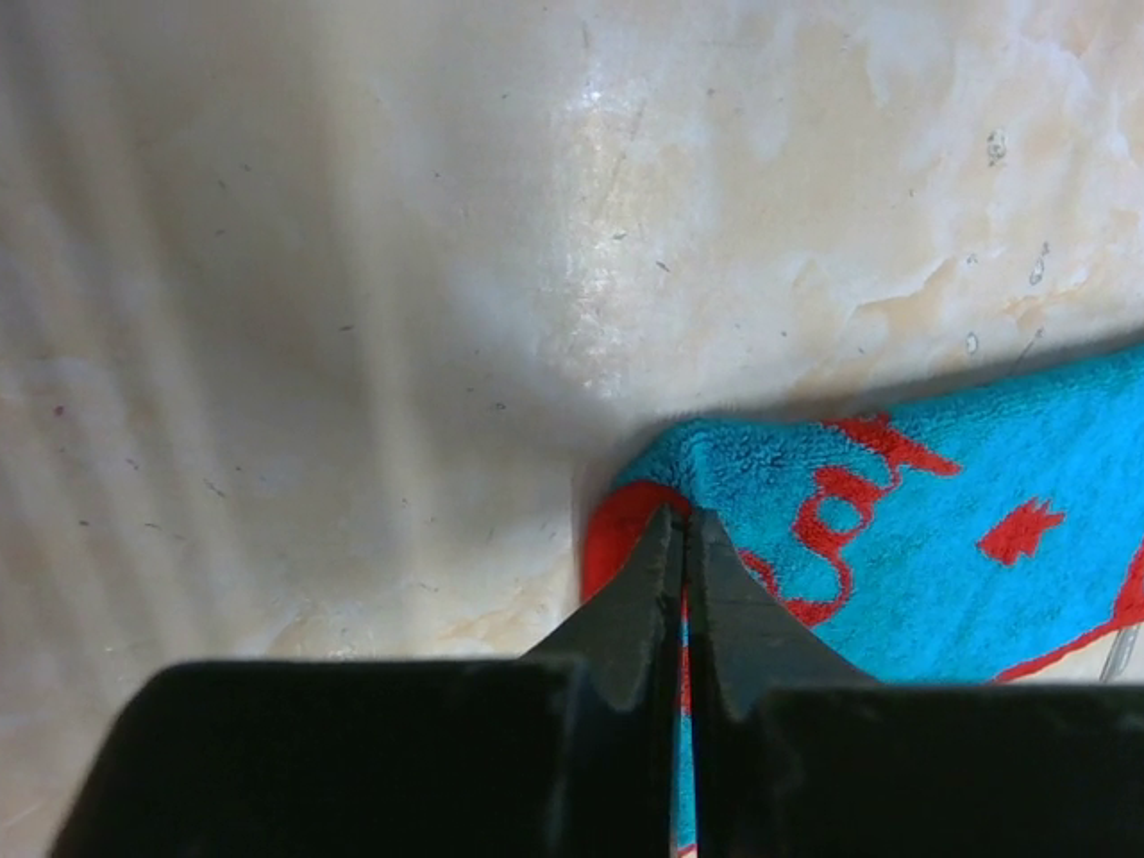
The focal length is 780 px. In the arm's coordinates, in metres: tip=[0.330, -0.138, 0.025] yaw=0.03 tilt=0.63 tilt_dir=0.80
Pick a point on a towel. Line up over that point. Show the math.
Towel: at (976, 526)
Spot straight below the gripper: (654, 495)
Offset right in the picture ≈ 0.096 m
Offset up in the picture ≈ -0.034 m
Picture right, in the arm's axes = (cos(yaw), sin(yaw)) = (cos(0.03), sin(0.03)) = (1.000, 0.030)
Picture up, in the arm's axes = (-sin(yaw), cos(yaw)) = (-0.030, 1.000)
Move = offset right · picture right + offset up · picture up = 0.096 · (1.000, 0.030) + (-0.034) · (-0.030, 1.000) = (0.097, -0.031) m
New position = tip + move = (0.330, -0.138) + (0.097, -0.031) = (0.427, -0.169) m
Distance to move = √(0.097² + (-0.031)²) = 0.102 m
Already lined up (within 0.02 m)? 0.102 ≥ 0.02, so no
